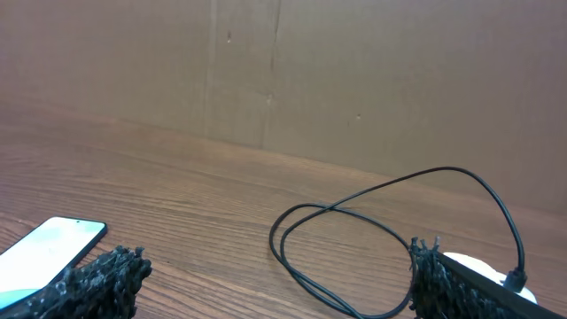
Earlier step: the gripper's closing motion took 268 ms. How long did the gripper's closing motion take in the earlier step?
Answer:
The gripper's closing motion took 268 ms.
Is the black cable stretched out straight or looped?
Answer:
It is loosely looped.
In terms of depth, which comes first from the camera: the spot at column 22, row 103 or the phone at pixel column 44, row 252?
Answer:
phone at pixel column 44, row 252
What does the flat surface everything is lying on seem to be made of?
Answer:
Wood
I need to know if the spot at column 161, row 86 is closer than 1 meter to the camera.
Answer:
yes
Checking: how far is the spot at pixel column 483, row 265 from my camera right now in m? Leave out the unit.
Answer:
0.347
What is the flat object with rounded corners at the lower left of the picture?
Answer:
It looks like a phone with a pale, light-coloured face and dark edges.
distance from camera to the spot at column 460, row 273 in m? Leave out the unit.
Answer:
0.075
